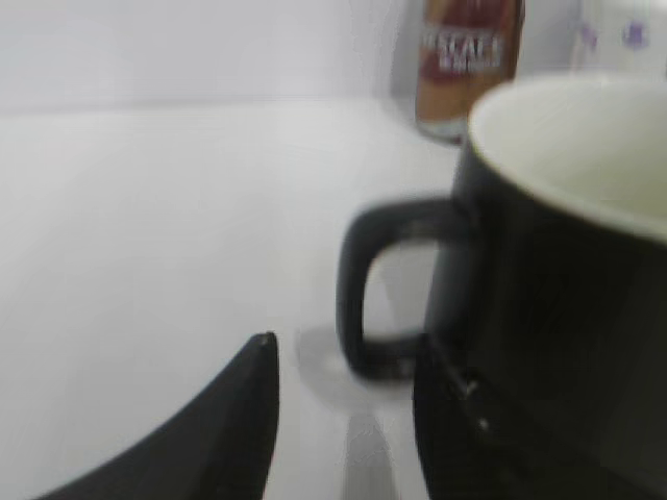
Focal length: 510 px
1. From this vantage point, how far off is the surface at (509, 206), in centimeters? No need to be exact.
11cm or so.
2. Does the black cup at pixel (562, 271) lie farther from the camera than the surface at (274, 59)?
no
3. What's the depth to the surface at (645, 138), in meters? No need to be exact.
It's about 0.15m away.
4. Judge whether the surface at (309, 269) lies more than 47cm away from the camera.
no
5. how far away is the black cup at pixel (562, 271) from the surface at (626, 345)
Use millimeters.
About 19mm, straight-line.
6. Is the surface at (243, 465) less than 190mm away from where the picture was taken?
yes
